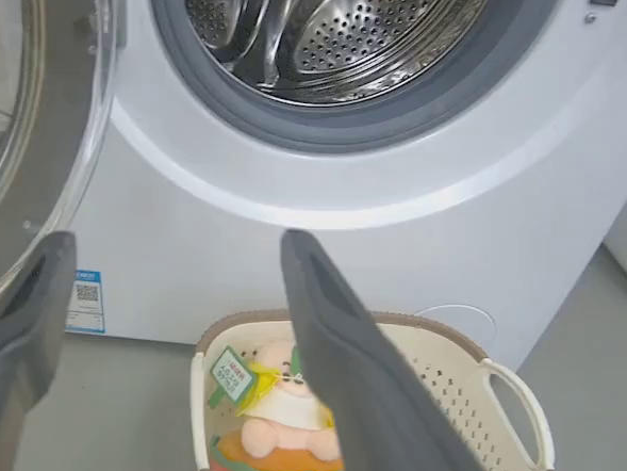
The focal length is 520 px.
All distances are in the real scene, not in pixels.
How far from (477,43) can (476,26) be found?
0.017m

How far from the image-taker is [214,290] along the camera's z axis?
1.972 ft

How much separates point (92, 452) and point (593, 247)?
578 millimetres

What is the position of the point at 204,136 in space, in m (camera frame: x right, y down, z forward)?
(-0.107, -0.097, 0.504)

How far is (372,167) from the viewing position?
545 millimetres

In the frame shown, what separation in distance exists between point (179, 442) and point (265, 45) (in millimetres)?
595

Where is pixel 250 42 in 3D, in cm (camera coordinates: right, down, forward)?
(-9.9, -30.7, 81.3)

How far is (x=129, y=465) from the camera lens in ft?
1.788

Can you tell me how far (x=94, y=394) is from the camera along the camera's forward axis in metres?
0.602

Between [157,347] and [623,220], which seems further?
[623,220]

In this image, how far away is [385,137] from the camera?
0.528 meters

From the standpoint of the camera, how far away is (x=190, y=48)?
17.79 inches

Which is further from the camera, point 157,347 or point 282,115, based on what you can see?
point 157,347

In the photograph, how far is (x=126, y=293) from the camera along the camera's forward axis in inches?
23.51

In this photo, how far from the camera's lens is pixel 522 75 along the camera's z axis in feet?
1.655

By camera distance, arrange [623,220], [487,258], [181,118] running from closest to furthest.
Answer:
1. [181,118]
2. [487,258]
3. [623,220]

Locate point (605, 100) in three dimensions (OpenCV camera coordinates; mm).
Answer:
(247, -117, 506)

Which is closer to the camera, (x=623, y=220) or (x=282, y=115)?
(x=282, y=115)

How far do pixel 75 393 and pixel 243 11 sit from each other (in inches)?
23.89

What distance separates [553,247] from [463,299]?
0.345ft

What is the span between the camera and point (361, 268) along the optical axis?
596 millimetres

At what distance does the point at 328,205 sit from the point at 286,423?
0.727 feet

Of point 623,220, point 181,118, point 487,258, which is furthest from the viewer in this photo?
point 623,220
